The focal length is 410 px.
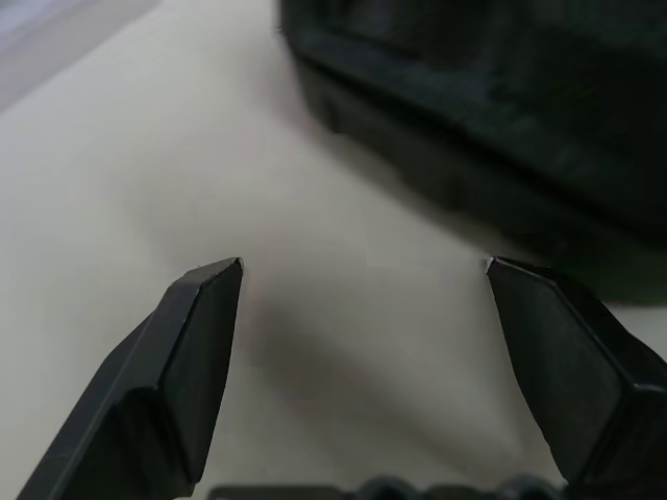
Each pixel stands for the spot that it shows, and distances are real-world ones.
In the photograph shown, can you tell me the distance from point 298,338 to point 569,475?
5.7 cm

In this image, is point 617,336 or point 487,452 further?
point 487,452

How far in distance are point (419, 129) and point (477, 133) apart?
0.014 meters

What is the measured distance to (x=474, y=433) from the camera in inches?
3.32

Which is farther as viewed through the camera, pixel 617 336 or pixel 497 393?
pixel 497 393

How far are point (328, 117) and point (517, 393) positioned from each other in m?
0.085

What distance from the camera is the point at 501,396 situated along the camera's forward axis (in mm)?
87

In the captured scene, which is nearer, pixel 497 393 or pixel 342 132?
pixel 497 393

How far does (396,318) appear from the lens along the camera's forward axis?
0.318ft

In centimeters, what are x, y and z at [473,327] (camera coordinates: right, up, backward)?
(3.3, -1.8, -9.5)

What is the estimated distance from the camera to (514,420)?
8.5 cm

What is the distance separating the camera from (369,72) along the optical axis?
0.285 ft

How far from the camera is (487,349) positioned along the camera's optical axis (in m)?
0.092

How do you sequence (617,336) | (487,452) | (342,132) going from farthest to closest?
(342,132) → (487,452) → (617,336)

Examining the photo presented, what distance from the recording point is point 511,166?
7.6cm

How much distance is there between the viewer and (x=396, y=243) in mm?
106

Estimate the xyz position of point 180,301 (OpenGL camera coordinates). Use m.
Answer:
(-0.026, -0.009, -0.071)

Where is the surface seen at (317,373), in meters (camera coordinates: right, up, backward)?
(-0.003, -0.027, -0.090)

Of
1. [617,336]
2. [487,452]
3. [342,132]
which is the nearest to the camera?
[617,336]

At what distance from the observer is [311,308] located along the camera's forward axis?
98 mm

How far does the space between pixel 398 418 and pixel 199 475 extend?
40 millimetres

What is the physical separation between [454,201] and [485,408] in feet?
0.157
